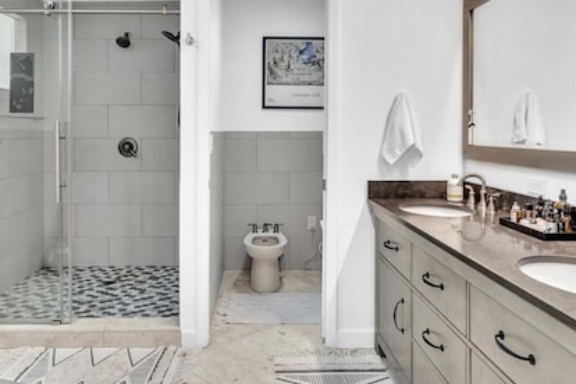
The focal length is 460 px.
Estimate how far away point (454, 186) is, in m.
2.588
